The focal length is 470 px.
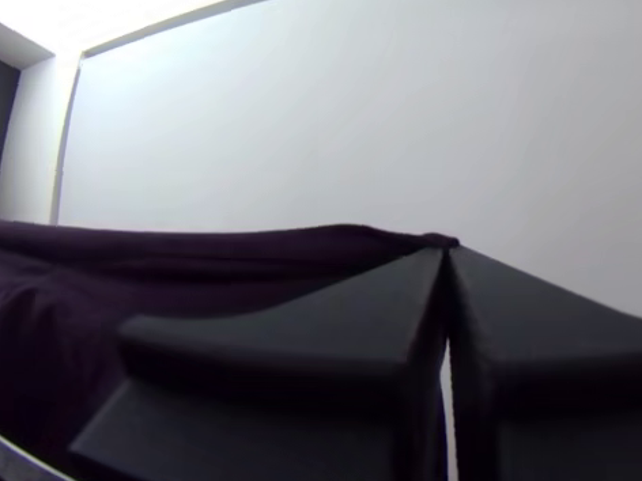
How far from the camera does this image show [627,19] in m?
0.57

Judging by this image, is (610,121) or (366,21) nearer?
(610,121)

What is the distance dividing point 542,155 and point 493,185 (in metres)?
0.09

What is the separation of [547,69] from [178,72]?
799mm

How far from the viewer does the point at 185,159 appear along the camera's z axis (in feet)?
3.17

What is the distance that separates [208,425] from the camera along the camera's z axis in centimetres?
4.4

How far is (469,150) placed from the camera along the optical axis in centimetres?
69.2

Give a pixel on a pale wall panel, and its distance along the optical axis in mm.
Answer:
[475,97], 691 mm

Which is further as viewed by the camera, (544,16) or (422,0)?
(422,0)

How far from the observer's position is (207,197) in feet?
3.05

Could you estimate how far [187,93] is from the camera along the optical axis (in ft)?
3.24

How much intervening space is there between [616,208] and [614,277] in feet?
0.35

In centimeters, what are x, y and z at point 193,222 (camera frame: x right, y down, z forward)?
(-26.4, -2.8, 94.5)

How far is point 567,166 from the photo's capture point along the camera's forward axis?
621mm

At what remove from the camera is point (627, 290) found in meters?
0.58

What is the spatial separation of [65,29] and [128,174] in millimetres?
744

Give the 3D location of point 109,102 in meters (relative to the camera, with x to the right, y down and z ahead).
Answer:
(-0.590, -0.326, 1.137)

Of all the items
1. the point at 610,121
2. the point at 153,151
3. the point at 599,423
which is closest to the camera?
the point at 599,423
